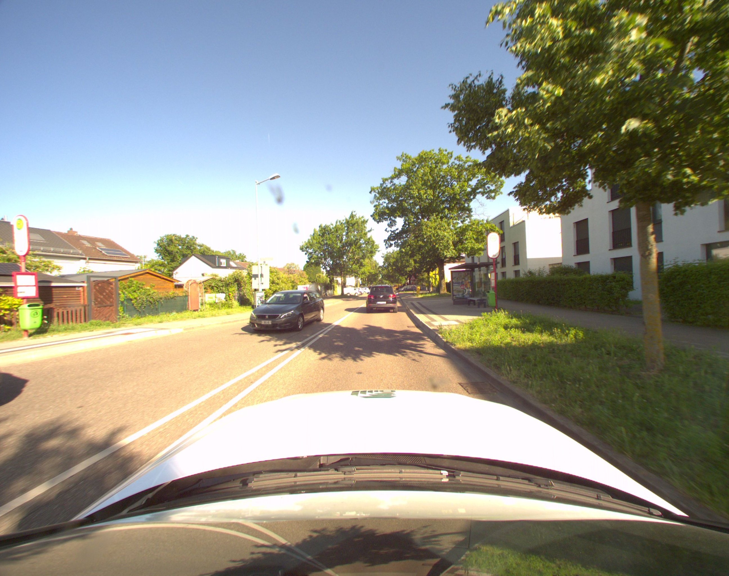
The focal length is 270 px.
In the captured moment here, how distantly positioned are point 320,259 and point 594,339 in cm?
3691

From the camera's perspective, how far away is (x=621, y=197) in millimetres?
3356

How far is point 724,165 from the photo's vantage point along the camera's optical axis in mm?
2816

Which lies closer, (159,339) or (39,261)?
(159,339)

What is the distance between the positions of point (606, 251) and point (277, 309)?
1946cm

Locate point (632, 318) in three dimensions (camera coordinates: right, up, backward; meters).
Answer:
(8.24, -1.00, -8.53)

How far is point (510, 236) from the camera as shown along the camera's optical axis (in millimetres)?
29031

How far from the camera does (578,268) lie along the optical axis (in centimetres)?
1942

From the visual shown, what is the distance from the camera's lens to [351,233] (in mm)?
41392

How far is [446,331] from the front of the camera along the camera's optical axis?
24.5 feet

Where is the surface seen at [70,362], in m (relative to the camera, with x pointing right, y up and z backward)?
(-6.39, -1.60, -5.82)

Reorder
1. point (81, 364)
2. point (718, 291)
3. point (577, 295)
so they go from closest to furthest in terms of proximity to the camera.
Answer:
point (81, 364), point (718, 291), point (577, 295)

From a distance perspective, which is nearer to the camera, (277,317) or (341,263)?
(277,317)

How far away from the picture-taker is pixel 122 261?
1217 inches

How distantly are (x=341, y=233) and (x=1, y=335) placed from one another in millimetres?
37961

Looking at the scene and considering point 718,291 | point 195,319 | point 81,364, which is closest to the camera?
point 81,364

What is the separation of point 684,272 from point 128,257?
43530 mm

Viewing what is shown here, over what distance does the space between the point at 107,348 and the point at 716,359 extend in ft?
41.1

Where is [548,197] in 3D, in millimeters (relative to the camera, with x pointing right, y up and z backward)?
(2980, 1461, -4554)

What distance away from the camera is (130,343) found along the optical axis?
7.88 metres

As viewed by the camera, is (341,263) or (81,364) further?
(341,263)

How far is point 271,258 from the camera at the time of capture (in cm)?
1768

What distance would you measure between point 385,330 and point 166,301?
12486 millimetres
